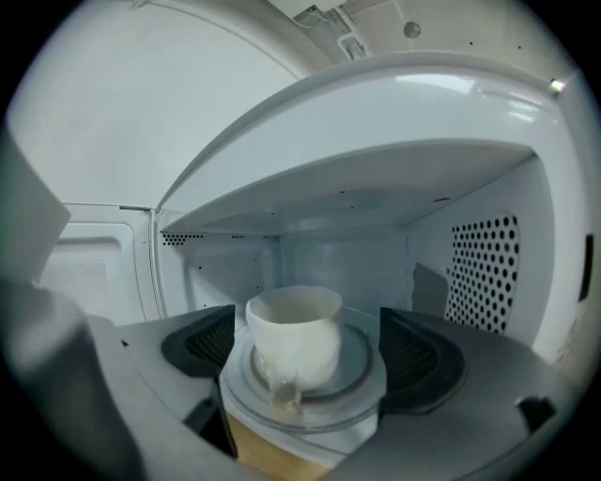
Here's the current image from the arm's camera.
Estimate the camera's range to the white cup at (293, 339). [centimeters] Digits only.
9.2
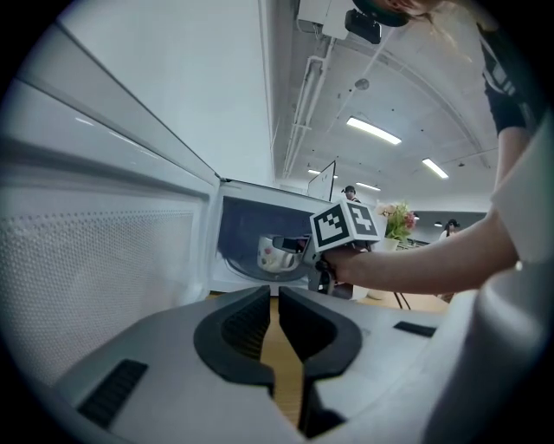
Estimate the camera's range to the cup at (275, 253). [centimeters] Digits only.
31.7
